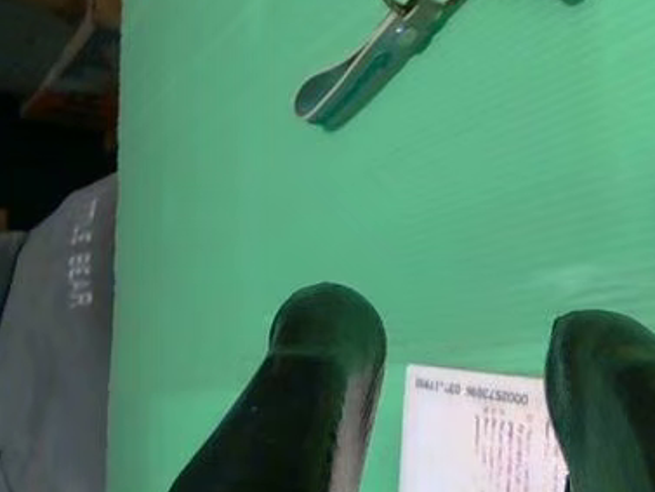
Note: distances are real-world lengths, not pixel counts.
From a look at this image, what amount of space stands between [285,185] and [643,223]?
0.166 meters

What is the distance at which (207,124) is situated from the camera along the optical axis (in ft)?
1.203

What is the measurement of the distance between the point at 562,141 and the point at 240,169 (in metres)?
0.186

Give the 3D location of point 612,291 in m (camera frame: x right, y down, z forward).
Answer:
(0.063, 0.010, 0.152)

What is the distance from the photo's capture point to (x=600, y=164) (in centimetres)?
15.8

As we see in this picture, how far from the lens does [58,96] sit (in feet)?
3.512

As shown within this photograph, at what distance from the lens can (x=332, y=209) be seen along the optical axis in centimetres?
25.7

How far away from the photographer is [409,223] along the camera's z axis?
219 mm

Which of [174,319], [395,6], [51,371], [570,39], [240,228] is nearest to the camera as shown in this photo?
[570,39]

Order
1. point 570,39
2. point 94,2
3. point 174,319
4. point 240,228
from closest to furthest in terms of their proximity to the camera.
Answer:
point 570,39 < point 240,228 < point 174,319 < point 94,2

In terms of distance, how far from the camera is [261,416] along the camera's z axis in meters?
0.073

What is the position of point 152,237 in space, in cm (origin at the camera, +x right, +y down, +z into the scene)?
(-10.1, -0.5, 42.9)

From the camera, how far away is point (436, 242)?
206 mm

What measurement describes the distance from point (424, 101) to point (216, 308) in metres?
0.163

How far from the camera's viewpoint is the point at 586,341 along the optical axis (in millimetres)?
88

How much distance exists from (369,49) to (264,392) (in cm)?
16.6

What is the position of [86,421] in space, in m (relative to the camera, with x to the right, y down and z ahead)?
(-0.220, 0.162, 0.682)

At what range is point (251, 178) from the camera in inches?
12.46

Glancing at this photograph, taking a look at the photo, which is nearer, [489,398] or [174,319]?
[489,398]

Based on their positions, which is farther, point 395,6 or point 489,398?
point 395,6

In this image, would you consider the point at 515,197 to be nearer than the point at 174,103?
Yes

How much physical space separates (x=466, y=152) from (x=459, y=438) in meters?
0.079
